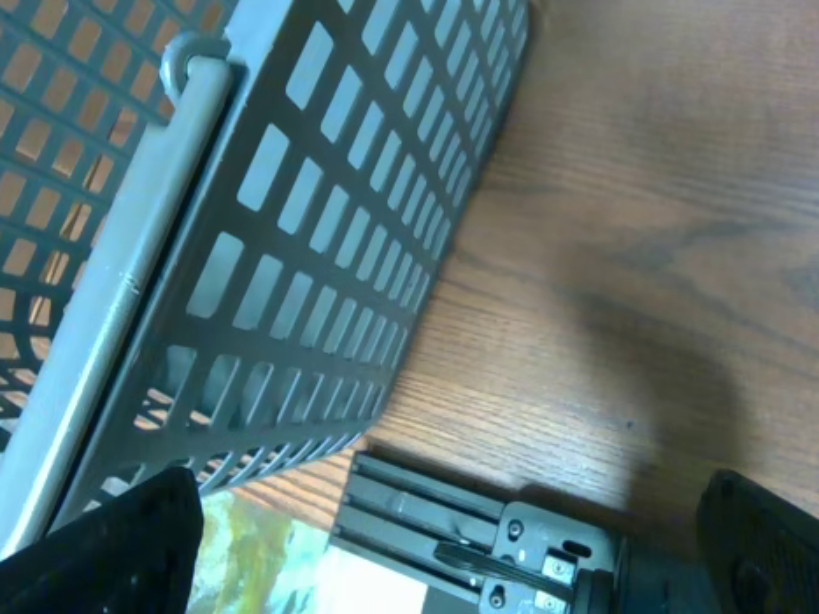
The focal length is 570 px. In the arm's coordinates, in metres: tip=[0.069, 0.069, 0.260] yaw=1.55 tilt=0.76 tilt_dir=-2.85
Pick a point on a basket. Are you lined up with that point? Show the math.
Basket: pixel (230, 246)
Going straight down, the gripper lands at: (569, 467)
Offset right in the image ~ -0.065 m
Offset up in the image ~ 0.061 m
Image right, in the arm's axes = (cos(yaw), sin(yaw)) = (cos(1.55), sin(1.55)) = (0.021, 1.000)
Image up, in the arm's axes = (-sin(yaw), cos(yaw)) = (-1.000, 0.021)
Move = offset right * image right + offset up * image up = -0.065 * (0.021, 1.000) + 0.061 * (-1.000, 0.021) = (-0.062, -0.064) m
Target = tip + move = (0.069, 0.069) + (-0.062, -0.064) = (0.007, 0.005) m
Length of the move = sqrt((-0.062)**2 + (-0.064)**2) = 0.089 m
Lined up (within 0.02 m)? 0.089 >= 0.02, so no
